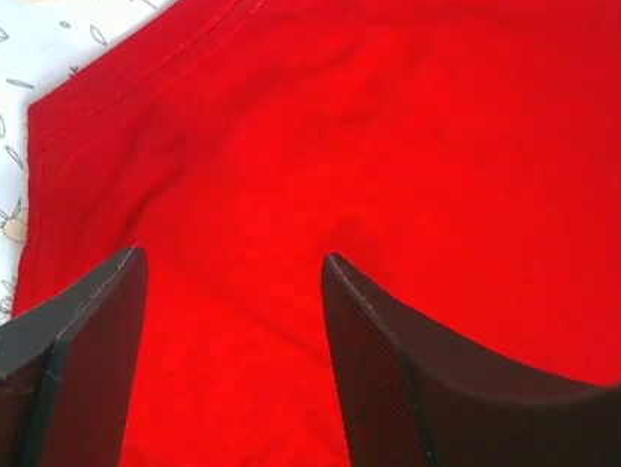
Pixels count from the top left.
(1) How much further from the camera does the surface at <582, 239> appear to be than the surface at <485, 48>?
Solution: Around 4.4 cm
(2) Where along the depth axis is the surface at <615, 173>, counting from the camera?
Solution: Around 26.2 cm
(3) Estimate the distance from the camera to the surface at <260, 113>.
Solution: Around 21.5 cm
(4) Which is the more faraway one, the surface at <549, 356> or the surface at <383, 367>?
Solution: The surface at <549, 356>
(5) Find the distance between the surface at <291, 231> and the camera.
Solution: Around 23.9 cm
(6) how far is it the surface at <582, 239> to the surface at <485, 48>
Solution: Around 9.8 cm
